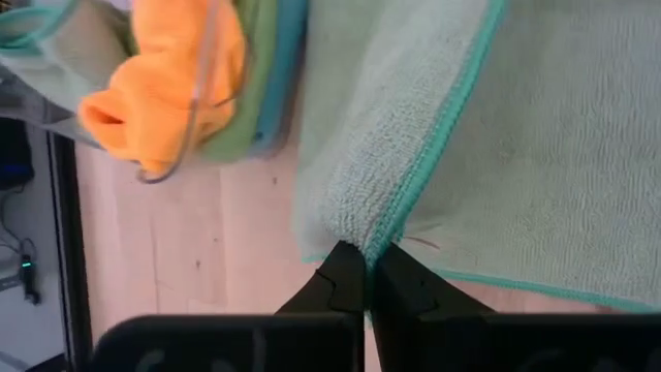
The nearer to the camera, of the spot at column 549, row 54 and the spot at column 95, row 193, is the spot at column 549, row 54.
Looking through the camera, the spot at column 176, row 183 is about 31 centimeters away.
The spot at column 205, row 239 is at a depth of 30 centimeters.
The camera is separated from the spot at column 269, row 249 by 28 centimeters.
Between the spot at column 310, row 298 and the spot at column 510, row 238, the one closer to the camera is the spot at column 310, row 298.
